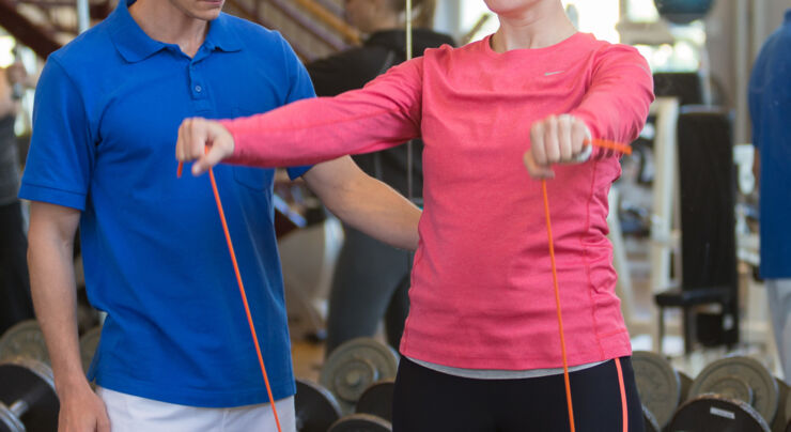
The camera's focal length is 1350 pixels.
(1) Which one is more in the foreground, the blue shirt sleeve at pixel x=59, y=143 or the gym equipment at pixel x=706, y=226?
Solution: the blue shirt sleeve
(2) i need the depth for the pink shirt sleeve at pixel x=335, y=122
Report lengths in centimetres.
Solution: approximately 235.4 centimetres
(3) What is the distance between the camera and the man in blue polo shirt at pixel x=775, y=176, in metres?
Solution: approximately 3.683 metres
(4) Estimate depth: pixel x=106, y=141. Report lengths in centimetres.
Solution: approximately 253.7 centimetres
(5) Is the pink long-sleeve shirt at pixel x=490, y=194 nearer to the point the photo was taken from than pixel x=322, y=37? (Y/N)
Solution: Y
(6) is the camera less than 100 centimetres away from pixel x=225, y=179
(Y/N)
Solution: N
